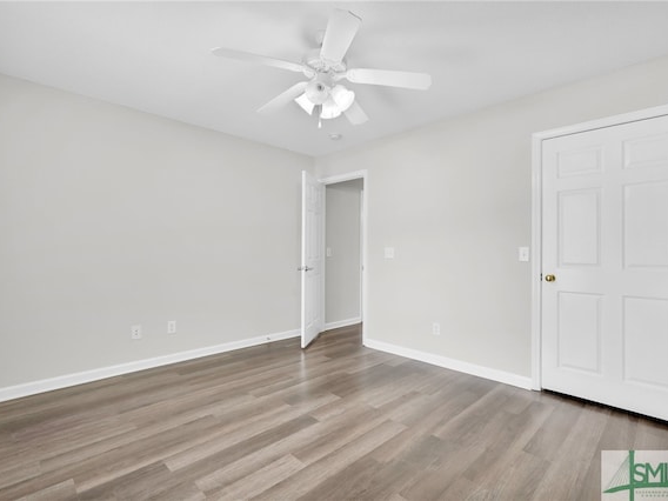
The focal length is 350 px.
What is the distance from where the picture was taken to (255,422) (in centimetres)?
235

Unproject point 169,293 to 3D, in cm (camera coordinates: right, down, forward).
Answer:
(-167, 44, 362)

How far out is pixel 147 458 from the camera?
77.9 inches

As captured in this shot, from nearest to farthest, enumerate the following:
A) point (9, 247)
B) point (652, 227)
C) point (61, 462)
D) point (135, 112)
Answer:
point (61, 462) < point (652, 227) < point (9, 247) < point (135, 112)

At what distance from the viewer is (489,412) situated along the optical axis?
96.6 inches

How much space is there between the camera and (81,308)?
122 inches

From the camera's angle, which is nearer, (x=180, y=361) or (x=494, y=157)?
(x=494, y=157)

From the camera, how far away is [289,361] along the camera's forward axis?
11.9 ft

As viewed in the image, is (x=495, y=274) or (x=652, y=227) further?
(x=495, y=274)

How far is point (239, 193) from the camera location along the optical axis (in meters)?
4.16

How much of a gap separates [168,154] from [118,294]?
1458 millimetres

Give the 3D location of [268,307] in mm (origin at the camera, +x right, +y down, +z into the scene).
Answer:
(-816, 723, 4418)

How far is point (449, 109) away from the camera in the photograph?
10.5ft

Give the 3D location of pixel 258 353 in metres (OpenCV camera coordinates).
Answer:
(-0.84, 1.15, 3.92)

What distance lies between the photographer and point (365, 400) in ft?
8.77

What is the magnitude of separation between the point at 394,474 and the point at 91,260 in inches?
118

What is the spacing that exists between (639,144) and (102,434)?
408cm

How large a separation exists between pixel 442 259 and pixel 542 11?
2.13m

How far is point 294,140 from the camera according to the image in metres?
4.21

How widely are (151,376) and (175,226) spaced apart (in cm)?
147

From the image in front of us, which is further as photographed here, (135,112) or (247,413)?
(135,112)

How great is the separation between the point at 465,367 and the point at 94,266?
11.5 ft

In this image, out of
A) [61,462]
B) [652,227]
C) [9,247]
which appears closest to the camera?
[61,462]
